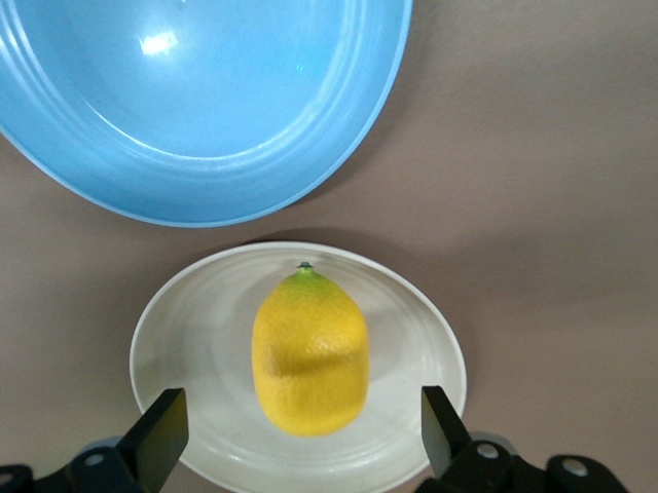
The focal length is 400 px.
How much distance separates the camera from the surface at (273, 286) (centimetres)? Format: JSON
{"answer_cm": 21.6}
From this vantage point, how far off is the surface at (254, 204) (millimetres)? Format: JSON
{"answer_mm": 184}
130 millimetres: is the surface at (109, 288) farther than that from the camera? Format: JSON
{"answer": true}
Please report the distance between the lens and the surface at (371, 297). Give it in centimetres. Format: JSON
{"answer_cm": 21.4}
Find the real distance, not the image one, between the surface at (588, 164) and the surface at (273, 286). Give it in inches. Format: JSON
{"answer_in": 6.8}
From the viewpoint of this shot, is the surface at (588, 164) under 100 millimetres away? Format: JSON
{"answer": false}
